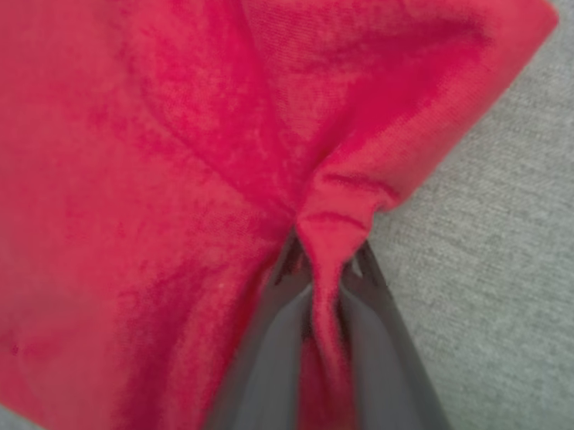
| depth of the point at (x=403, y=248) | 9.4 cm |
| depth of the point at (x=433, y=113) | 7.6 cm |
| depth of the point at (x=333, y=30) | 8.0 cm |
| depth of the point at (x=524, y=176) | 8.8 cm |
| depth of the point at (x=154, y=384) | 10.3 cm |
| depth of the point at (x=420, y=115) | 7.7 cm |
